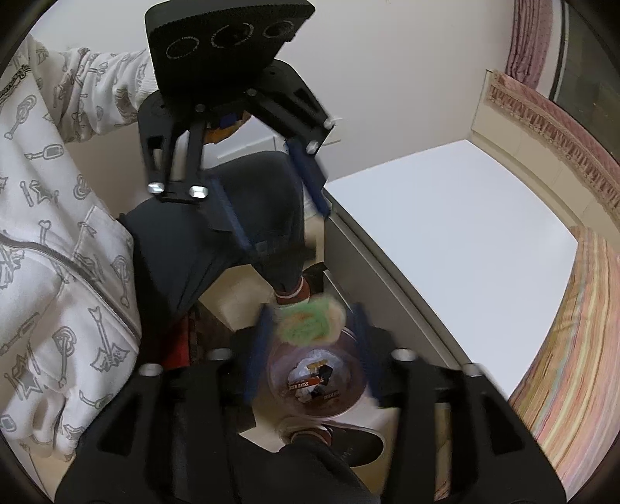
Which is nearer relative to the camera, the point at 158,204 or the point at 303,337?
the point at 303,337

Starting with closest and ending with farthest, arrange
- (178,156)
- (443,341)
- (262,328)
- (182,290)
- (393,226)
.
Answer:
(262,328)
(443,341)
(393,226)
(182,290)
(178,156)

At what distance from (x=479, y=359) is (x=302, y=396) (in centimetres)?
49.4

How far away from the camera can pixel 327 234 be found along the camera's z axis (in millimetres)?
383

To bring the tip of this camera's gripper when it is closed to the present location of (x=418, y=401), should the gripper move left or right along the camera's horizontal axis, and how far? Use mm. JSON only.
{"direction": "right", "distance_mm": 30}

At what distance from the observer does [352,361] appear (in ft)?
1.75

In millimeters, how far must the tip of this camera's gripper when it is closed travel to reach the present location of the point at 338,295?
358

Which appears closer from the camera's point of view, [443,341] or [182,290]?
[443,341]

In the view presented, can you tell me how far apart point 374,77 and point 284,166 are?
2.019 feet

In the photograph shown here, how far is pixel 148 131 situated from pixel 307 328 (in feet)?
0.49

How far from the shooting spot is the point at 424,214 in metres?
0.28

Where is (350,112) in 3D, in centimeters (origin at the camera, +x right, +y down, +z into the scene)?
(13.5, -46.4, 69.5)

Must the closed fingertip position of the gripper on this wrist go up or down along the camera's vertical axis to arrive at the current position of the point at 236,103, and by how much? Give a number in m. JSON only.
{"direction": "up", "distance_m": 0.139}

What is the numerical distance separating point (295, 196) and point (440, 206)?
0.668 ft

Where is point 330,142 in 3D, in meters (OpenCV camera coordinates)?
(0.071, -0.367, 0.749)

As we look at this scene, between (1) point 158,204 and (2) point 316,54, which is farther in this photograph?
(2) point 316,54

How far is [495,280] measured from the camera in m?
0.21

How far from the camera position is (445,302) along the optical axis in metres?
0.21

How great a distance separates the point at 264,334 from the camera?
3.75 inches

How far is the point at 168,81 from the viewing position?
0.295 ft

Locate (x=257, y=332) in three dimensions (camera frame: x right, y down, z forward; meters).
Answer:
(-0.022, 0.034, 0.094)

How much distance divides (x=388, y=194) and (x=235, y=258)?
22.9 cm

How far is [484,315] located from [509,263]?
0.314 feet

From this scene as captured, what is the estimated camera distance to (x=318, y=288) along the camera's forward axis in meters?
0.69

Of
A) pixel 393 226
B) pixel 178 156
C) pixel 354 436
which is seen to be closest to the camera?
pixel 393 226

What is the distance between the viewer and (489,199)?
0.967 ft

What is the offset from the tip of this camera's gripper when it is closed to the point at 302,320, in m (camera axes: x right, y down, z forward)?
(-0.005, -0.003, -0.016)
